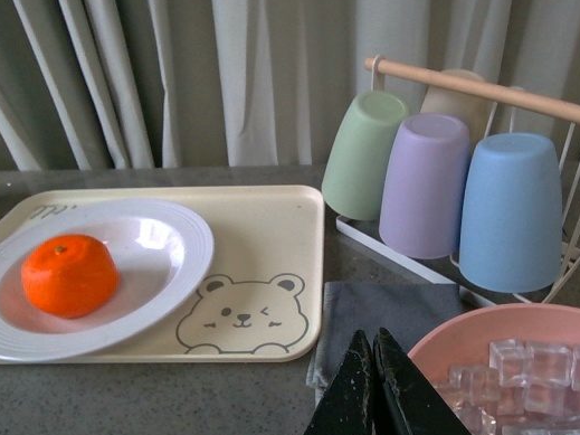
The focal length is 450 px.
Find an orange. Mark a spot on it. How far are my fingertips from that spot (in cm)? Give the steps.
Where the fingertips would meet: pixel (370, 342), depth ≈ 10.0 cm
Orange: pixel (70, 275), depth ≈ 36.4 cm
Forward = object depth - fingertip depth = 36.4 - 10.0 = 26.4 cm
Right of the fingertips ≈ -22.6 cm
Down from the fingertips ≈ 0.5 cm
Straight-line distance = √(forward² + right² + down²) = √(26.4² + (-22.6)² + 0.5²) = 34.8 cm
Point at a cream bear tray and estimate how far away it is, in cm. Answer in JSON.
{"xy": [264, 275], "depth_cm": 44.0}
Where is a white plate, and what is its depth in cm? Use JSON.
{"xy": [160, 243], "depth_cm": 46.6}
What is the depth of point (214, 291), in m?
0.422
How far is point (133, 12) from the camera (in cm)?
51.7
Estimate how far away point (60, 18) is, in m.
0.519
